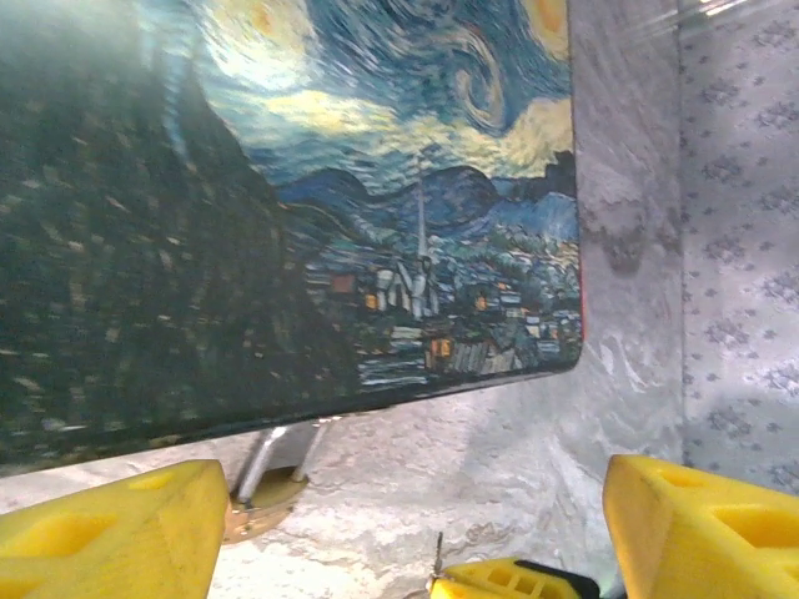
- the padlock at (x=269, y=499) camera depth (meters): 0.169
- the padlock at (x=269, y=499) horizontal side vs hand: left
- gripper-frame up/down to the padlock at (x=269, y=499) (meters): 0.064 down
